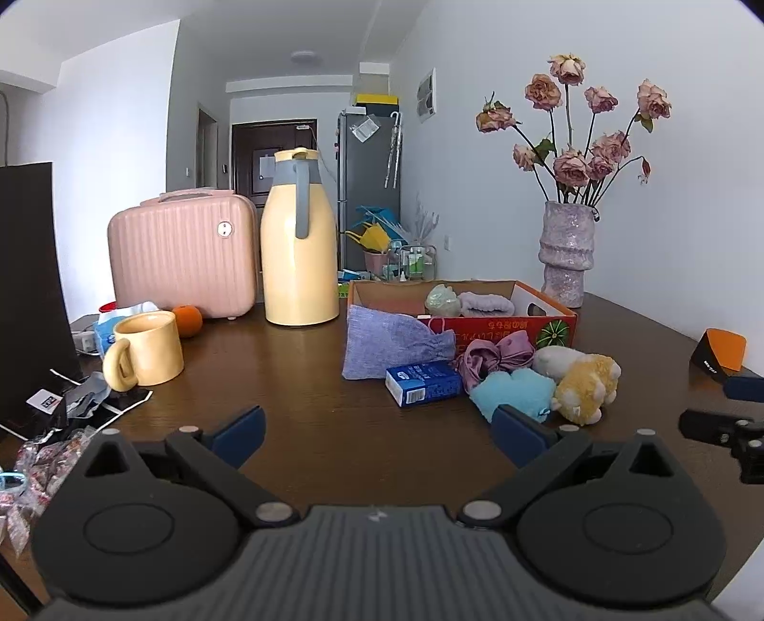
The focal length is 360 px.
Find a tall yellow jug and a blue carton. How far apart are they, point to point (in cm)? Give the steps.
Tall yellow jug: at (298, 227), depth: about 55.2 cm
Blue carton: at (425, 382), depth: about 38.2 cm
Offset in the image plane: about 28.1 cm
Depth offset = 55.2 - 38.2 = 17.0 cm
Total distance = sqrt(offset in the image plane^2 + depth offset^2) = sqrt(28.1^2 + 17.0^2) = 32.8 cm
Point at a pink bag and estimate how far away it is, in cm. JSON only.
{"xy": [186, 246], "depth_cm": 57.4}
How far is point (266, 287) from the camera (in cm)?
62.3
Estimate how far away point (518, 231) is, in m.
1.325
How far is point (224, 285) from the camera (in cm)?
61.7
